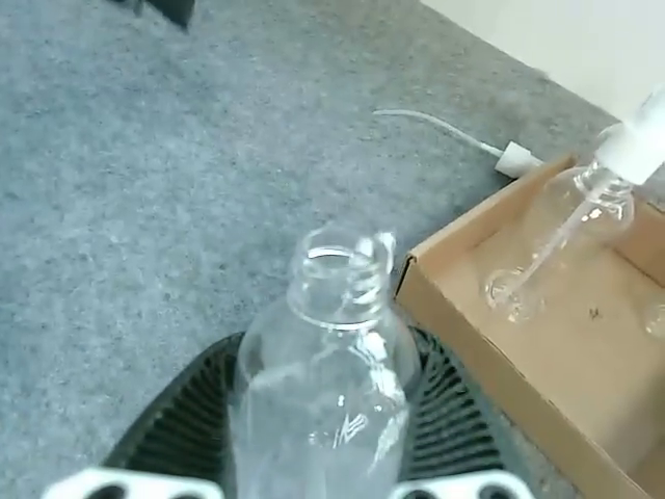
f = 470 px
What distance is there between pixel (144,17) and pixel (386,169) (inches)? Approximately 10.7 inches.
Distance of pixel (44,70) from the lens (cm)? Approximately 36.1 centimeters.
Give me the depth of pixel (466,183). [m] Approximately 0.340 meters.
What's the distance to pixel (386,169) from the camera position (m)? Approximately 0.338 meters.
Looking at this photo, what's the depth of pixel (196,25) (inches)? Approximately 16.7 inches.
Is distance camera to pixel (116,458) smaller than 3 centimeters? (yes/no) No.
